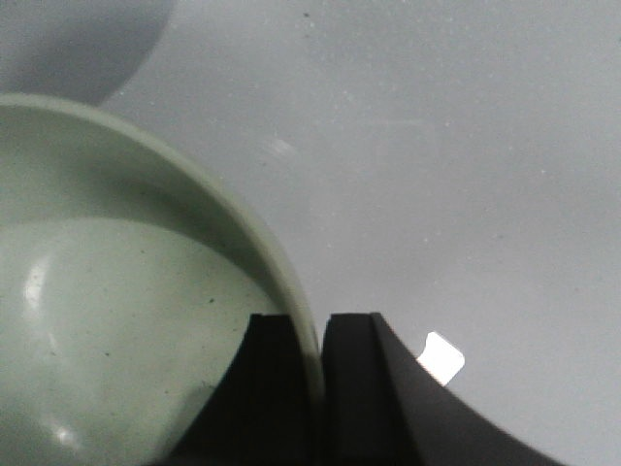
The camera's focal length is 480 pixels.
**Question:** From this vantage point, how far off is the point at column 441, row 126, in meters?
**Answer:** Maybe 0.144 meters.

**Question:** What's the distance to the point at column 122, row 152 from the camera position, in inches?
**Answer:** It's roughly 5.5 inches from the lens.

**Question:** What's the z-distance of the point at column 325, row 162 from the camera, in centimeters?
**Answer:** About 15.0 centimeters from the camera.

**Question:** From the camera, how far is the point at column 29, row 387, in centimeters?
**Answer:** It's roughly 15.7 centimeters from the lens.

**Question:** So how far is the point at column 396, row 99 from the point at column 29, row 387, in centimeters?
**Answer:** Around 14.9 centimeters, point to point.

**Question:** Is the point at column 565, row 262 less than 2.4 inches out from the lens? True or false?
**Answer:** false

